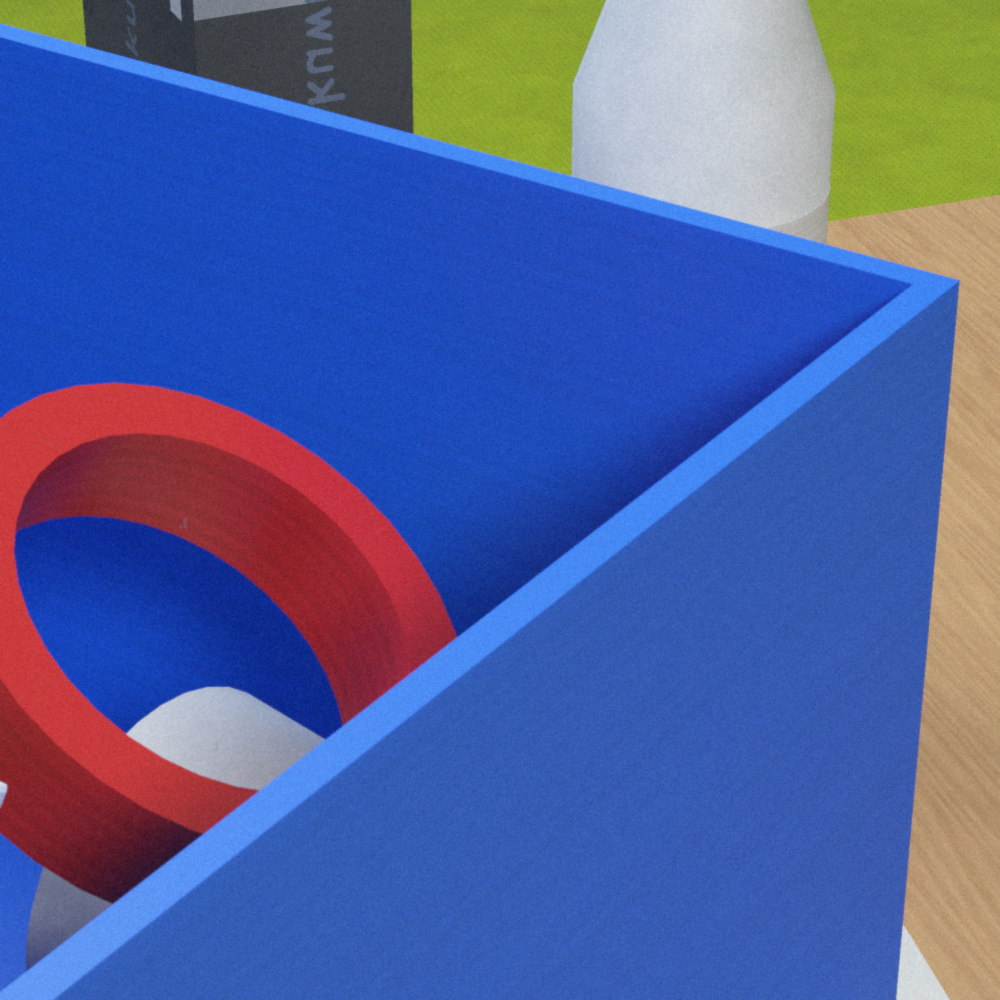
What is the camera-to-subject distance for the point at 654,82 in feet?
2.038

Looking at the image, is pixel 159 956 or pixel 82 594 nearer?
pixel 159 956

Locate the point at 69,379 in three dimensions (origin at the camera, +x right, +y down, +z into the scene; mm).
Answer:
(-94, -26, 618)

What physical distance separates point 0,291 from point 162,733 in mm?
139

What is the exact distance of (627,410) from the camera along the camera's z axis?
530 mm

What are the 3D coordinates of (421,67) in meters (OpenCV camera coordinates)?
(-0.093, -0.511, 3.333)

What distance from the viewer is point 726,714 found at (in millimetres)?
453

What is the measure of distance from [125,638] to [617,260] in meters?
0.183

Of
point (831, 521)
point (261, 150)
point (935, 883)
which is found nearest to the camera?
point (831, 521)

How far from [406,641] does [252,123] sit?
0.381 feet

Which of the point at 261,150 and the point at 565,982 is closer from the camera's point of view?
the point at 565,982

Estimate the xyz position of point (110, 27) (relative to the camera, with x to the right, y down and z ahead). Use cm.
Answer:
(-10.4, -12.6, 75.4)

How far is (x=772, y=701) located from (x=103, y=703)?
23.7cm

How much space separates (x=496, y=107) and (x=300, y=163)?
2700 mm

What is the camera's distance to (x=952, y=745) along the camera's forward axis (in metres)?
0.664

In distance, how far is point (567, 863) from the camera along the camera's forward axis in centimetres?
42.0

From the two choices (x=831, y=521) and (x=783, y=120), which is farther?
(x=783, y=120)

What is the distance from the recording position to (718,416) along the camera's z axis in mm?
518

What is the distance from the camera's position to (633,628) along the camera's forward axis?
41.6 centimetres

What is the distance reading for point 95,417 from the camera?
1.630 feet

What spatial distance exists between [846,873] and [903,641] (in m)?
0.045

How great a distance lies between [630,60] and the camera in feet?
2.048

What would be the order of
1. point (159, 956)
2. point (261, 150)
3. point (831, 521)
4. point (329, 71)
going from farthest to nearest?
1. point (329, 71)
2. point (261, 150)
3. point (831, 521)
4. point (159, 956)
